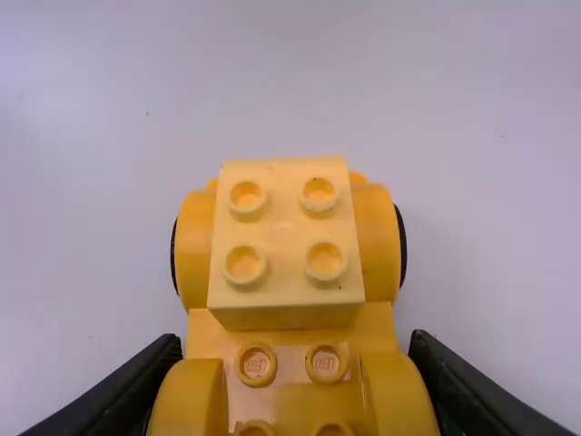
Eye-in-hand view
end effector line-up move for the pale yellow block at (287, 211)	Left 0 cm; up 4 cm
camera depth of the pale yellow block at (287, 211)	8 cm
